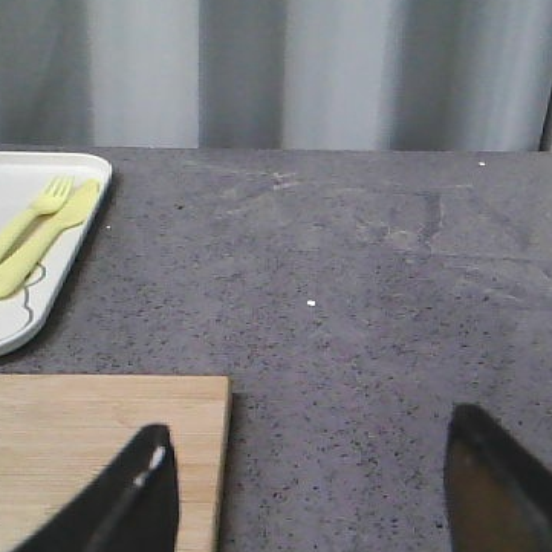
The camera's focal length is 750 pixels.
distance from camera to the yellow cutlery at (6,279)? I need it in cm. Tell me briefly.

48.7 cm.

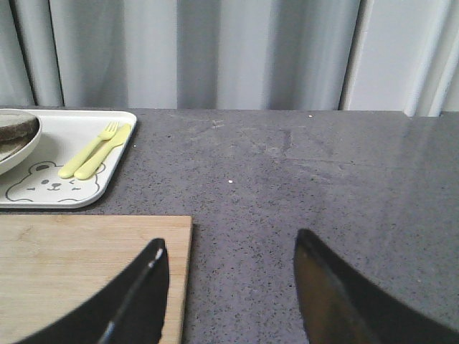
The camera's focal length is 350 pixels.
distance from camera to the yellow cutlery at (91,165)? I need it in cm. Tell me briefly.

49.7 cm.

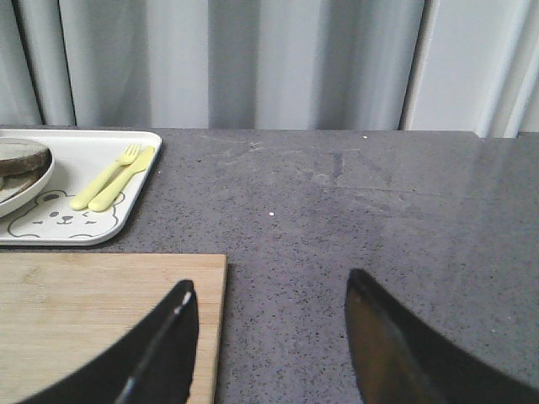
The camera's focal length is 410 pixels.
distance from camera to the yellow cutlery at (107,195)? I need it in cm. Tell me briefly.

49.6 cm.

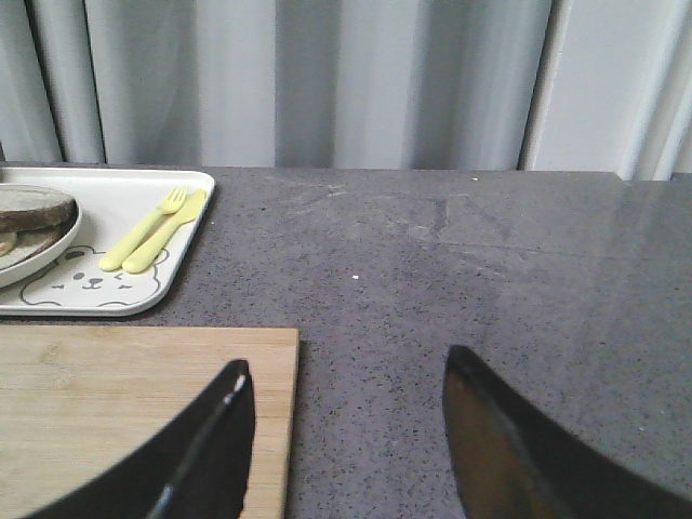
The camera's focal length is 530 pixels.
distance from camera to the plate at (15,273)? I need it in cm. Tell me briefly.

44.3 cm.

